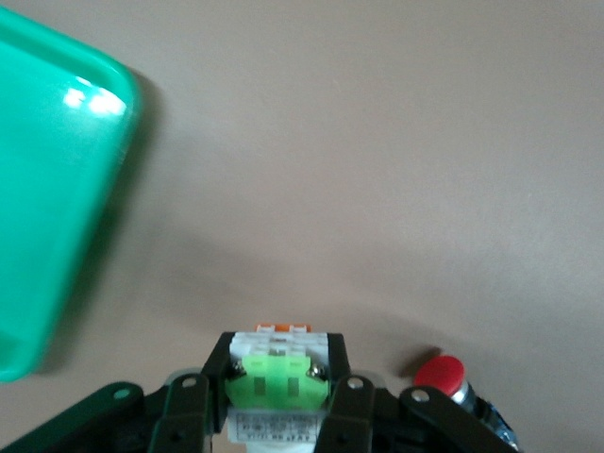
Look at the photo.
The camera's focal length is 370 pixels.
Q: Quick check: how far is the green tray at pixel (47, 189) from the surface at (110, 398)?
A: 233mm B: 401mm
A: A
Q: Roughly how far is the surface at (456, 418) from the surface at (176, 209) in the actual scene?
A: 161mm B: 230mm
A: B
Q: Judge whether the green tray at pixel (47, 189) lies more than 100mm away from the camera.
A: No B: Yes
A: B
Q: Need depth of the surface at (286, 397) from the camera.
A: 224mm B: 382mm C: 131mm D: 77mm
A: C
Q: In this photo, does the surface at (548, 411) lie less than 390mm from the point the shot was taken from?
A: No B: Yes
A: B
Q: depth of the surface at (110, 398)
A: 74mm B: 52mm C: 106mm D: 37mm
A: C
Q: How far into the scene is the surface at (456, 418), counting from the camera?
A: 65mm B: 99mm C: 43mm
A: B
Q: What distance separates the surface at (326, 127) from the camera?
A: 259mm B: 436mm
A: A
